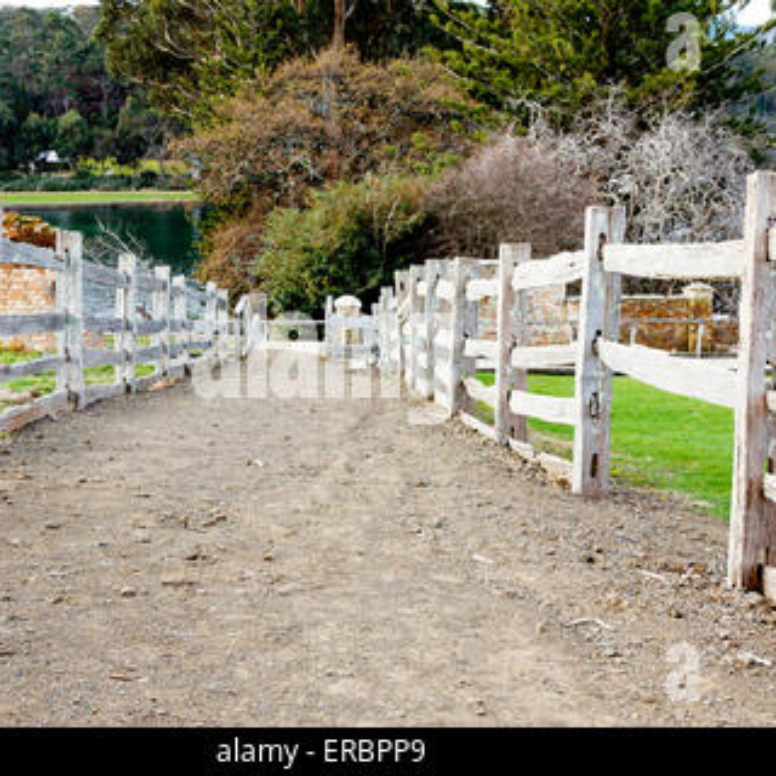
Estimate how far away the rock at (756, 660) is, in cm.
296.3
